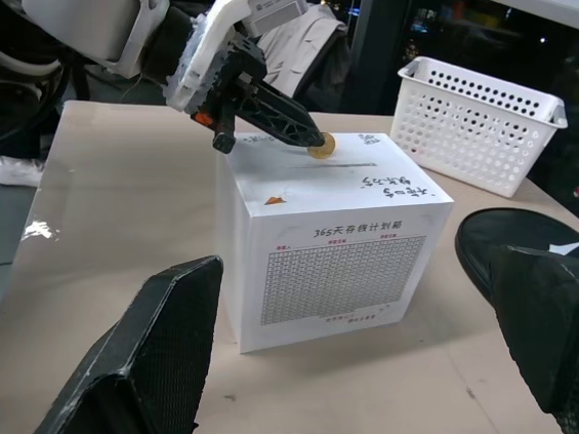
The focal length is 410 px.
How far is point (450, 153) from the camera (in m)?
0.620
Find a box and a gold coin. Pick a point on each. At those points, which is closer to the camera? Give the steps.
Box: at (326, 241), depth ≈ 28.9 cm
Gold coin: at (320, 153), depth ≈ 32.4 cm
Depths: 28.9 < 32.4
Closer: box
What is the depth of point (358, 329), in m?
0.376
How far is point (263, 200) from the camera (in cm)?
27.3
